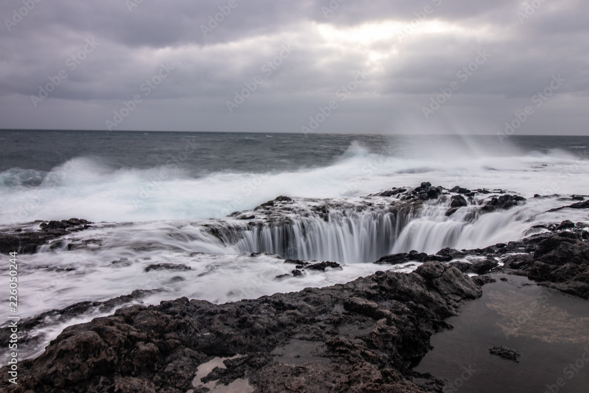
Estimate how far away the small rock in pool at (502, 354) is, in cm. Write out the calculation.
Endpoints: (488, 348), (520, 357)
Physical span ≈ 36.6 cm
Span in pixels = sqrt((520 - 488)^2 + (357 - 348)^2) = 33 px
Focal length ≈ 340 px
Depth = focal length * physical span / span in pixels = 340 * 36.6 / 33 = 377.1 cm
